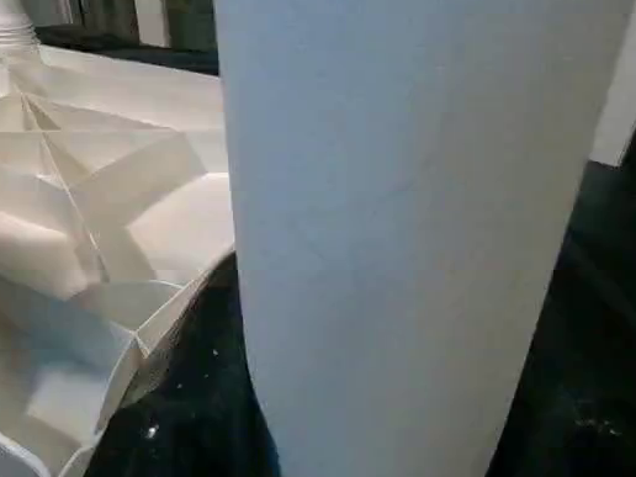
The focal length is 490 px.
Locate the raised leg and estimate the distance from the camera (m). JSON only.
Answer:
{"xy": [413, 218], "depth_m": 0.049}

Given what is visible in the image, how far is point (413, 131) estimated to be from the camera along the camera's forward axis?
0.147 feet

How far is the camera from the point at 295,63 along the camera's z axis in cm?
4.6

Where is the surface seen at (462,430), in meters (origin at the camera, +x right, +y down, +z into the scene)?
(0.020, 0.026, 0.065)

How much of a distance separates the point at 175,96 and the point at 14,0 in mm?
235

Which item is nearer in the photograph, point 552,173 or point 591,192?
point 552,173

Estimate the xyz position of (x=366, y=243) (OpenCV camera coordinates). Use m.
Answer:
(0.005, 0.001, 0.051)

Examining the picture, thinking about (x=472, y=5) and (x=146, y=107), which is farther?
(x=146, y=107)

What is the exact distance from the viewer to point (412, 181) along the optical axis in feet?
0.15

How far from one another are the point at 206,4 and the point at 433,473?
0.91 m

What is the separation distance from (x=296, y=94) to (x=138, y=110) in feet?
1.66

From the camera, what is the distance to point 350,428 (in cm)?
6.3

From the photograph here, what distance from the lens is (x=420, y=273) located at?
0.05m

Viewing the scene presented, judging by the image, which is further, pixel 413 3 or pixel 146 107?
pixel 146 107

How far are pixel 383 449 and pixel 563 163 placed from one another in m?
0.04

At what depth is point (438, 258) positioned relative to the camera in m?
0.05

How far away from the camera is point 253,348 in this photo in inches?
2.68

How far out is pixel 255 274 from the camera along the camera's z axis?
6.2 centimetres
